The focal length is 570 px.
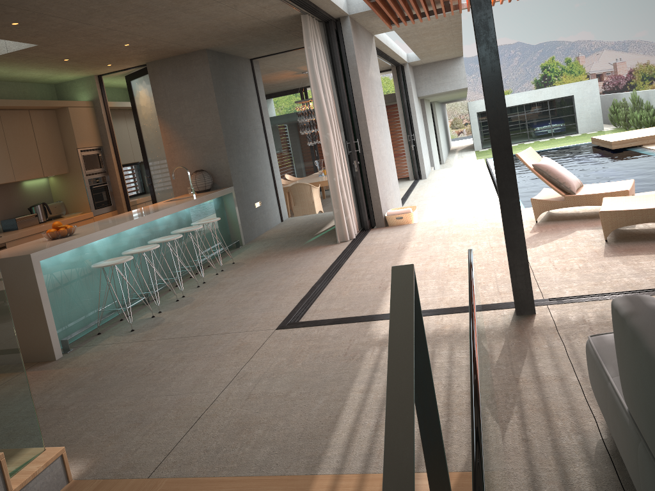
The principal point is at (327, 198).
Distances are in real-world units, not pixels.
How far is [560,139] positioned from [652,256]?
89.2ft

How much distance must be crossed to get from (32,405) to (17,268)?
2226 millimetres

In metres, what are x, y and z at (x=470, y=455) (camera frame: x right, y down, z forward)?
(0.60, 1.07, 2.36)

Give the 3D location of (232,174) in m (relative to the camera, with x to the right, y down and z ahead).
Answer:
(-1.43, -0.35, 8.50)

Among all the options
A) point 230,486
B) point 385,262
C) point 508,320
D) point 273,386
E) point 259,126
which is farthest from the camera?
point 259,126

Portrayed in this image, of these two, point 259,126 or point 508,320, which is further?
point 259,126

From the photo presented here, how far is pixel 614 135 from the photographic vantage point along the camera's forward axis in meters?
16.2

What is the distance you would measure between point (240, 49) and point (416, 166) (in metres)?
8.14

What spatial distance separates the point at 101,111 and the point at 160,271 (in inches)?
138

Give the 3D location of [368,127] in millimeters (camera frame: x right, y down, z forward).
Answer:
(579, -990, 7933)

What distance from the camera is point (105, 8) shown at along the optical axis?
534cm

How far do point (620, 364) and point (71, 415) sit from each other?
3141mm

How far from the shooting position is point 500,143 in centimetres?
365

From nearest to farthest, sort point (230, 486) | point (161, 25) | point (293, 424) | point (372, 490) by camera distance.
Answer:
point (372, 490) < point (230, 486) < point (293, 424) < point (161, 25)

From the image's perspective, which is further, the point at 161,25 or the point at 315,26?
the point at 315,26

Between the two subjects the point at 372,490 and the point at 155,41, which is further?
the point at 155,41

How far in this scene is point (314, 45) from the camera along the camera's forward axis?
7230mm

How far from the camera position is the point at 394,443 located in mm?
1299

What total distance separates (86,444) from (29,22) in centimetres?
406

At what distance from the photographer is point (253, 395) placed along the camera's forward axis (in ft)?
10.8

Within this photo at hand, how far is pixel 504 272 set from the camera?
488 centimetres

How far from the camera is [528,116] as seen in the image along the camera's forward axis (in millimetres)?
31373

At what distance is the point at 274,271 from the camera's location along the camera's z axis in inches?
253
